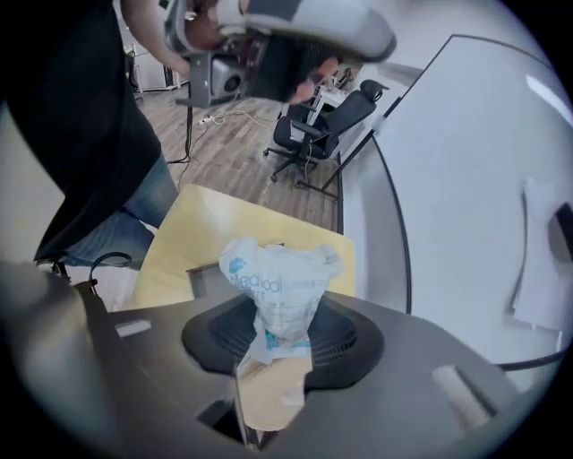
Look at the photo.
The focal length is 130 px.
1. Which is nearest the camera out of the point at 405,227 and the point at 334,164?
point at 405,227
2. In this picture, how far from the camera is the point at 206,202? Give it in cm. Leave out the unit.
35.5
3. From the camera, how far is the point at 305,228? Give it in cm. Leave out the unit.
43.1
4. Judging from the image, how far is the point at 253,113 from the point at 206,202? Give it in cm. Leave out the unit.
247.3
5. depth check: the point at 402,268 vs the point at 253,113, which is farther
point at 253,113
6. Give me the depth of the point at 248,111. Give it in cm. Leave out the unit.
191.4
